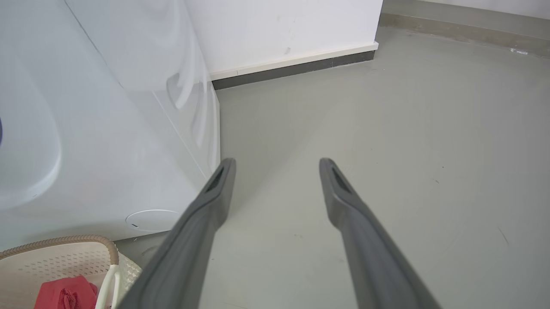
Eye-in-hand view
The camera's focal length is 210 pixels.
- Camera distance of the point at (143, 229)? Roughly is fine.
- roughly 456 millimetres
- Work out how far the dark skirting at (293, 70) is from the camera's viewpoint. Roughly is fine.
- roughly 886 millimetres
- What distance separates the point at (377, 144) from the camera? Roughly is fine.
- roughly 620 millimetres
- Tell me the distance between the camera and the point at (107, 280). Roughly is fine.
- roughly 308 millimetres
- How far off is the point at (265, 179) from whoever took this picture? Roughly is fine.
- roughly 585 millimetres
